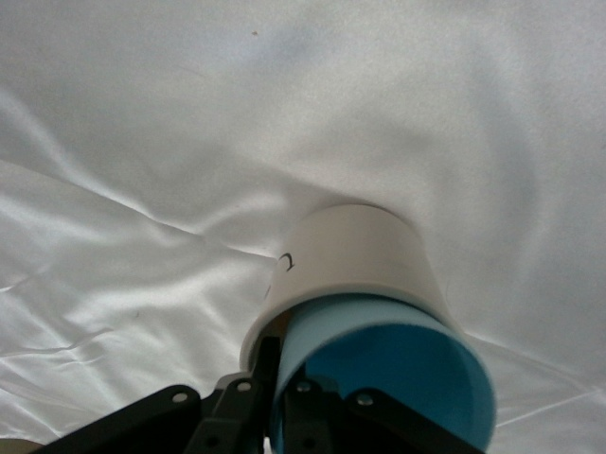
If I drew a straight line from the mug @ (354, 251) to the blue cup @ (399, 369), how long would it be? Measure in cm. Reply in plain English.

The distance is about 6.9 cm.

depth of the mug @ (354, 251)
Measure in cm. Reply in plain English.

I'd estimate 15.1 cm.

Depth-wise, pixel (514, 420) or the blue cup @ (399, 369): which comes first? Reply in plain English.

It looks like the blue cup @ (399, 369) is nearer.

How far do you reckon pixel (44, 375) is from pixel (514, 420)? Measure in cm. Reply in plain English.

Best guess: 39.6 cm.

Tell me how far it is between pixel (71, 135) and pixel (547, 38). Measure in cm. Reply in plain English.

They're about 24.4 cm apart.

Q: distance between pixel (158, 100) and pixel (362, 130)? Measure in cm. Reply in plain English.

It comes to 10.7 cm.

